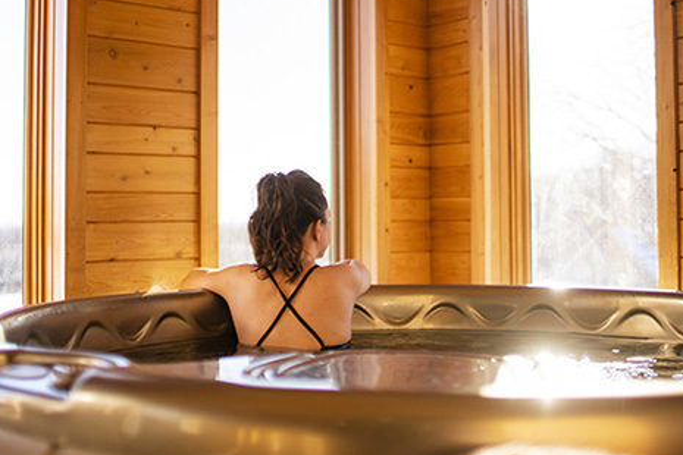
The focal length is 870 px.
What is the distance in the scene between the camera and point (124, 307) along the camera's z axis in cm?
201

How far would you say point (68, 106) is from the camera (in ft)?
8.21

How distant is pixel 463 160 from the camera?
3398 millimetres

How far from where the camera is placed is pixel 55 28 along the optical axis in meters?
2.54

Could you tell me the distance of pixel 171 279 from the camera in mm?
2767

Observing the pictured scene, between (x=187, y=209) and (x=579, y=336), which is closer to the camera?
(x=579, y=336)

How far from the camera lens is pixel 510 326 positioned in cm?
230

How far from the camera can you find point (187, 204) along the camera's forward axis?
9.20 ft

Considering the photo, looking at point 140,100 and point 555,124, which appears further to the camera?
point 555,124

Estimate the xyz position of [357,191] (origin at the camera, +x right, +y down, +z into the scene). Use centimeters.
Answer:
(6, -14, 340)

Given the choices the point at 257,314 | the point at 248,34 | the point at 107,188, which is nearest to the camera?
the point at 257,314

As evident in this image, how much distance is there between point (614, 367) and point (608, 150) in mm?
1308

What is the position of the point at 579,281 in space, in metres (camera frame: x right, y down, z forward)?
(0.85, 0.19, 3.19)

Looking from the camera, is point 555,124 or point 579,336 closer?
point 579,336

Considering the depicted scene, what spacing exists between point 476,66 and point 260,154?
35.1 inches

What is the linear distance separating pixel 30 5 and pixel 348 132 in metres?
1.32

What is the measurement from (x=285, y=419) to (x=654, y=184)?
2.51 m

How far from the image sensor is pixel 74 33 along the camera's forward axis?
8.22 feet

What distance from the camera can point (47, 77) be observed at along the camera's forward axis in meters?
2.57

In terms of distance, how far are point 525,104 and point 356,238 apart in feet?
2.69

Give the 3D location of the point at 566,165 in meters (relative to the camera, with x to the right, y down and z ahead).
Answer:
(0.82, -0.23, 3.23)

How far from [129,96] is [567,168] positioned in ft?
5.24

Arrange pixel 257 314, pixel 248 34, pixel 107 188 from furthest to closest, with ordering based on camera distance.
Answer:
1. pixel 248 34
2. pixel 107 188
3. pixel 257 314
